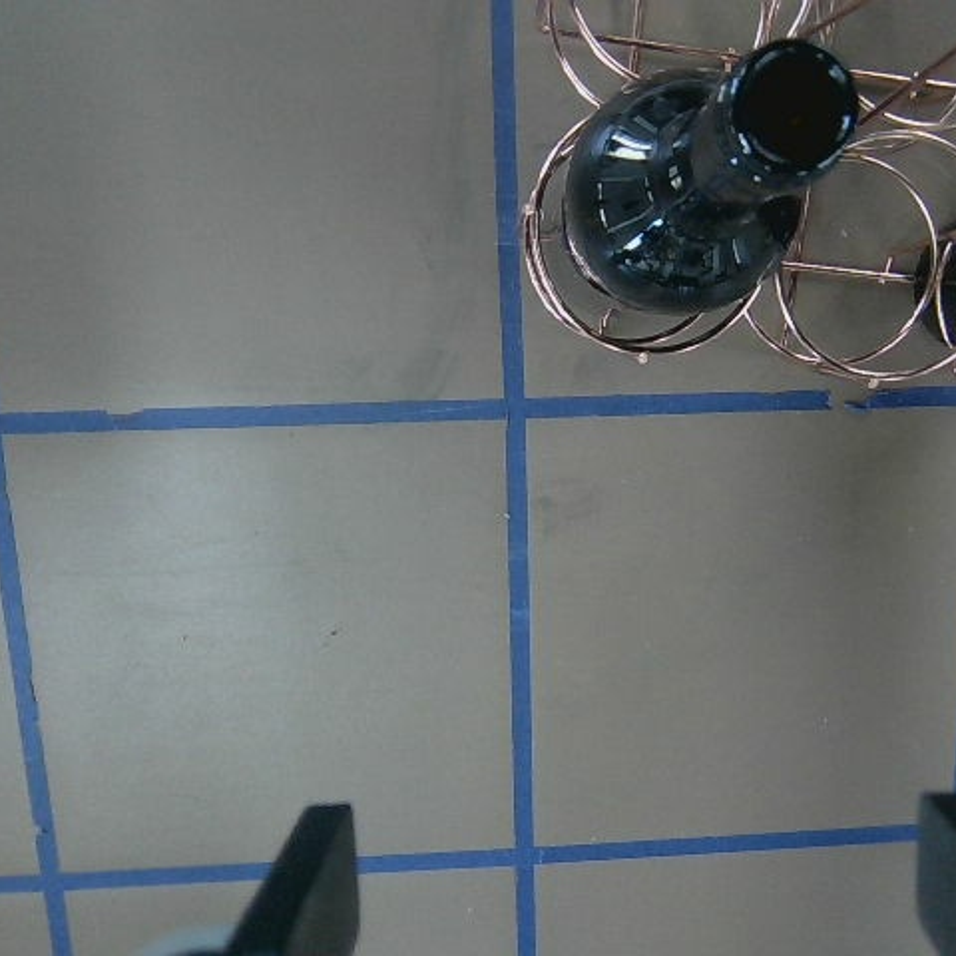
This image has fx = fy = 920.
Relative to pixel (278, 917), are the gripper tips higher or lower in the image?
Higher.
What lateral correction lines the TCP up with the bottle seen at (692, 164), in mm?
Right 19 millimeters.
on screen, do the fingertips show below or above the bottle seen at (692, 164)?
Below.
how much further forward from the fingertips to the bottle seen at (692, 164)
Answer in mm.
Around 74 millimeters.
